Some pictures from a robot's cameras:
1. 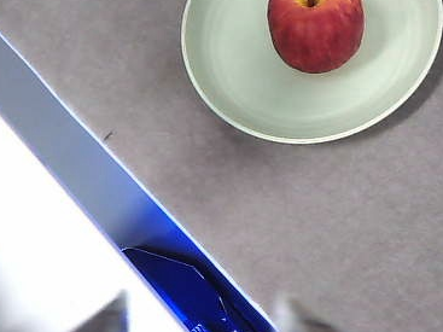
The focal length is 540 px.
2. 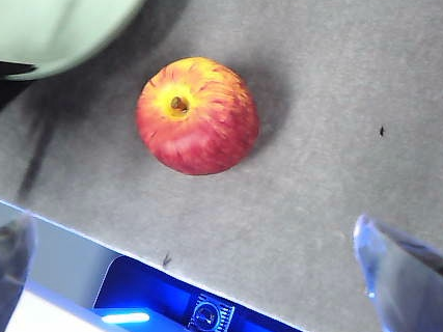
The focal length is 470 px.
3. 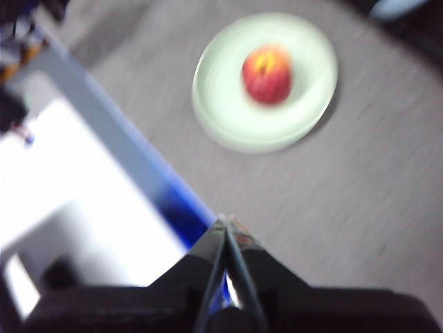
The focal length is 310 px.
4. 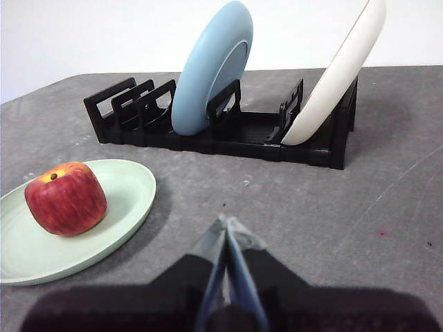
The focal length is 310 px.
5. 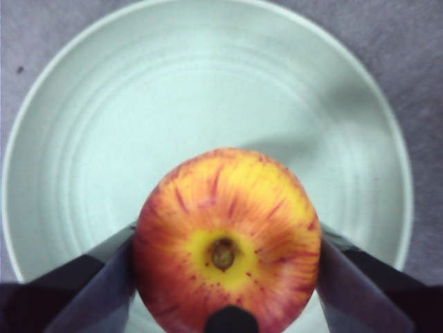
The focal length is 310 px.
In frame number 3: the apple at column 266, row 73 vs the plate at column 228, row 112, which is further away the plate
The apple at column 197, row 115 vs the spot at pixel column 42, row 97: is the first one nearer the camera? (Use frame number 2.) yes
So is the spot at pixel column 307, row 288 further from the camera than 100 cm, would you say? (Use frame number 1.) no
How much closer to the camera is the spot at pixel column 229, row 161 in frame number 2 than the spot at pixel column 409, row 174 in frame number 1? 12.8 cm
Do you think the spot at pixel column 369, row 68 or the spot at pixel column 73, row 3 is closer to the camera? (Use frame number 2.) the spot at pixel column 369, row 68
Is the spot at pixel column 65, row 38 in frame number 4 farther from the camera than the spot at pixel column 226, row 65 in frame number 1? yes
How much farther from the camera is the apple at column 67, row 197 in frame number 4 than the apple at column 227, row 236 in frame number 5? 20.5 cm
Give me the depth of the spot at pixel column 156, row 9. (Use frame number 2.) about 35.5 cm
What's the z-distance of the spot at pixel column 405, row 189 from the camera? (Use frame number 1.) about 40.3 cm
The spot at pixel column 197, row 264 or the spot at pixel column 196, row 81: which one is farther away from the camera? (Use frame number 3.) the spot at pixel column 196, row 81
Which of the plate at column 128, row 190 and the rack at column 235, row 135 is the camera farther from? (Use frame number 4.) the rack
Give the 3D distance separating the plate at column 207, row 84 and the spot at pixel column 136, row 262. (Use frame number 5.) about 10.7 cm
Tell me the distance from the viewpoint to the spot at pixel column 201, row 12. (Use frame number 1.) about 46.8 cm
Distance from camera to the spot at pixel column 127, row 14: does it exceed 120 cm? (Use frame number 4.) no
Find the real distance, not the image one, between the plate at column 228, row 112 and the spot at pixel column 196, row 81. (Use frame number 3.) about 6.7 cm
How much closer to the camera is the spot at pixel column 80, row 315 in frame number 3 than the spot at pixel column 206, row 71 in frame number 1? 40.8 cm
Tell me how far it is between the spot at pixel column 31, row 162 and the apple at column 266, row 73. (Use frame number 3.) about 37.8 cm
